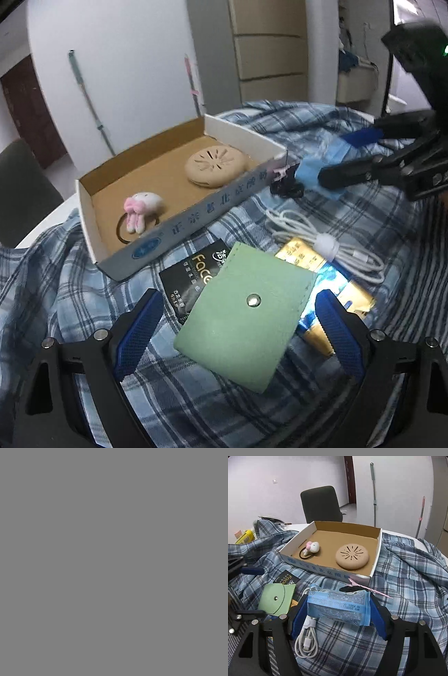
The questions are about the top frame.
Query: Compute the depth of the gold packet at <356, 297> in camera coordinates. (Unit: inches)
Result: 5.0in
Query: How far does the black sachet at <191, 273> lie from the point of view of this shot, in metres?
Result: 0.164m
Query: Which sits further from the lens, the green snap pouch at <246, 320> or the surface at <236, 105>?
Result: the surface at <236, 105>
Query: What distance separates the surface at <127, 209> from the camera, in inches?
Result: 8.7in
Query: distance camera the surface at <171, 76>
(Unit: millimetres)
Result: 1079mm
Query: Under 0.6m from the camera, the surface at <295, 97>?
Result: no
